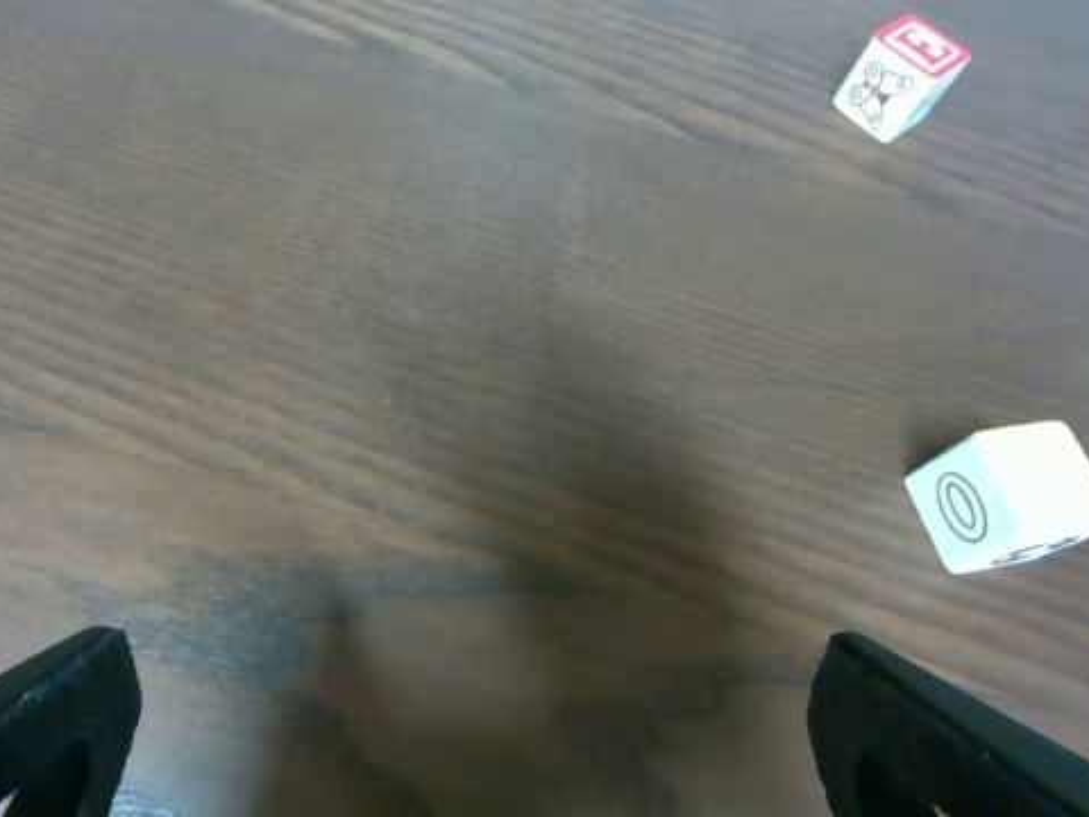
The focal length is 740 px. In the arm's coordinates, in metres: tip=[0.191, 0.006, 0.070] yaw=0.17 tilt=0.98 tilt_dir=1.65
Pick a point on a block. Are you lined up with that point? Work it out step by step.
Block: pixel (1010, 495)
Where the gripper would land if lowered straight down: (412, 739)
Error right in the image ≈ 0.145 m
Error up in the image ≈ 0.055 m
Image right, in the arm's axes = (cos(yaw), sin(yaw)) = (cos(0.17), sin(0.17)) = (0.986, 0.169)
Image up, in the arm's axes = (-sin(yaw), cos(yaw)) = (-0.169, 0.986)
Move = error right × image right + error up × image up = 0.145 × (0.986, 0.169) + 0.055 × (-0.169, 0.986) = (0.134, 0.079) m
Goal = tip + move = (0.191, 0.006) + (0.134, 0.079) = (0.325, 0.085) m
Distance to move = √(0.134² + 0.079²) = 0.156 m
Lined up (within 0.02 m)? 0.156 ≥ 0.02, so no
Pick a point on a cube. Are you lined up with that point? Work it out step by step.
Cube: pixel (913, 57)
Where the gripper would land if lowered straight down: (412, 739)
Error right in the image ≈ 0.175 m
Error up in the image ≈ 0.233 m
Image right, in the arm's axes = (cos(yaw), sin(yaw)) = (cos(0.17), sin(0.17)) = (0.986, 0.169)
Image up, in the arm's axes = (-sin(yaw), cos(yaw)) = (-0.169, 0.986)
Move = error right × image right + error up × image up = 0.175 × (0.986, 0.169) + 0.233 × (-0.169, 0.986) = (0.133, 0.259) m
Goal = tip + move = (0.191, 0.006) + (0.133, 0.259) = (0.324, 0.265) m
Distance to move = √(0.133² + 0.259²) = 0.291 m
Lined up (within 0.02 m)? 0.291 ≥ 0.02, so no
